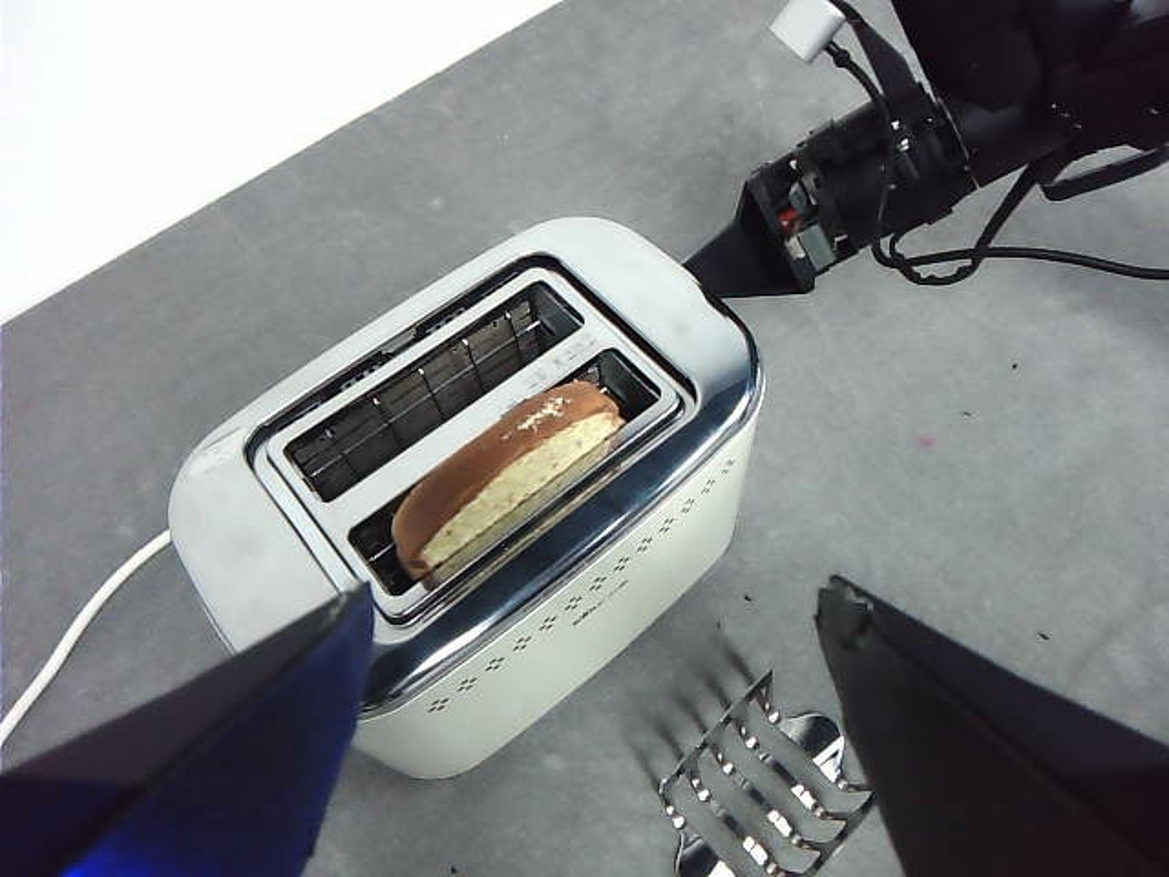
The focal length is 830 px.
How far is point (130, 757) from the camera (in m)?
0.080
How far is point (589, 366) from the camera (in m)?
0.375
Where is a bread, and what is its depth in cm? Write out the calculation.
Location: (484, 485)
Edge pixels: (398, 554), (606, 395)
Span in pixels = sqrt((606 - 398)^2 + (554 - 395)^2) = 262 px
Real span: about 9.6 cm
Depth = focal length * real span / span in pixels = 830 * 9.6 / 262 = 30.4 cm
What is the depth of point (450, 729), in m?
0.369
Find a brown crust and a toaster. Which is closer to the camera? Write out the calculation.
Brown crust: pixel (537, 419), depth: about 29.9 cm
Toaster: pixel (285, 497), depth: about 34.4 cm
Compare the depths: 29.9 < 34.4
Answer: brown crust
